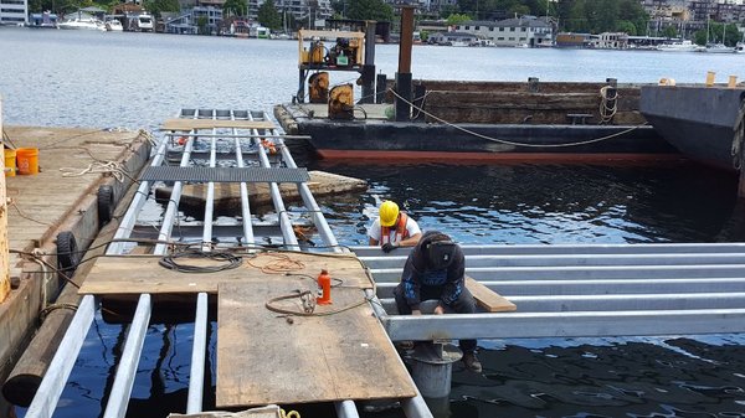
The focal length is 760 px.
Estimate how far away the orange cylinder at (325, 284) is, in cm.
686.3
